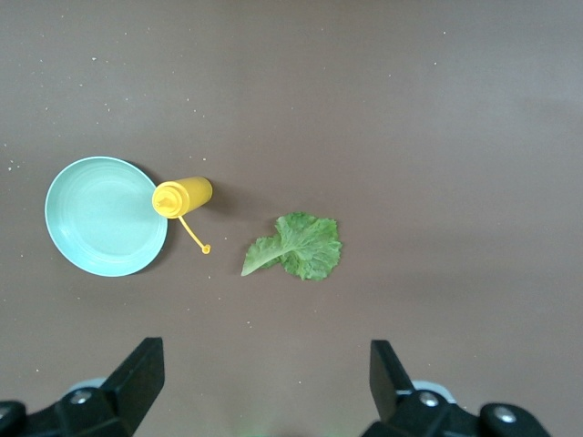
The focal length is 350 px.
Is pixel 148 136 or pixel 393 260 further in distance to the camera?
pixel 393 260

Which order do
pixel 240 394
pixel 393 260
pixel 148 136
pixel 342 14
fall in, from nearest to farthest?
pixel 342 14
pixel 148 136
pixel 393 260
pixel 240 394

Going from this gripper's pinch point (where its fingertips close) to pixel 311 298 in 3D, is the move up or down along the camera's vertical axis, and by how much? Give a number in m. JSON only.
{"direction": "down", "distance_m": 0.078}

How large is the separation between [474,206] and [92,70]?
655 millimetres

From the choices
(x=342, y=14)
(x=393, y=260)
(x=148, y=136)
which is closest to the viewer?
(x=342, y=14)

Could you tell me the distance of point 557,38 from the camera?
54.0 cm

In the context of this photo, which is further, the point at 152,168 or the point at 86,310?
the point at 86,310

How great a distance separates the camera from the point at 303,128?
22.25 inches

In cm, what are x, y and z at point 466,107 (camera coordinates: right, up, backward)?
(27.6, 17.9, -55.9)

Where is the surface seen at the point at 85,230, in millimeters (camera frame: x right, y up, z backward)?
(-352, -18, -590)

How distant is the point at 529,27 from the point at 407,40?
0.188 m

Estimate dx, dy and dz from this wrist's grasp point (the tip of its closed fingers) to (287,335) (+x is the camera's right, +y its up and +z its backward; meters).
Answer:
(-0.001, -0.148, -0.471)

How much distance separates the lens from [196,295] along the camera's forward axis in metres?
0.620

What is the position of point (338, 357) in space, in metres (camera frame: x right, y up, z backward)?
(0.081, -0.251, -0.642)

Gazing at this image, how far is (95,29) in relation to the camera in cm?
53.6

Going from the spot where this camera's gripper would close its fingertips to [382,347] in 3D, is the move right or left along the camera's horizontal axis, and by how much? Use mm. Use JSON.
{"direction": "right", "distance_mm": 46}

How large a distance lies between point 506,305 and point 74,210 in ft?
2.510

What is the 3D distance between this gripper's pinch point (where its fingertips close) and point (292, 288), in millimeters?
458

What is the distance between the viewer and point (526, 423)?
3.62 inches

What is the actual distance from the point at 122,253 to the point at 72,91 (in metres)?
0.271

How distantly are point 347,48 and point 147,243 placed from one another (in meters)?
0.451

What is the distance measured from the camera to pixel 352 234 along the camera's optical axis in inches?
23.58

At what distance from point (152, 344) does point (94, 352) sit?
2.023ft

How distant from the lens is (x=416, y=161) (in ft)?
1.887

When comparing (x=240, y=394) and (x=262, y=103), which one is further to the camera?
(x=240, y=394)

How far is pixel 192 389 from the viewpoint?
0.656 metres

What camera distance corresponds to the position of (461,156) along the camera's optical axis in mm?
574
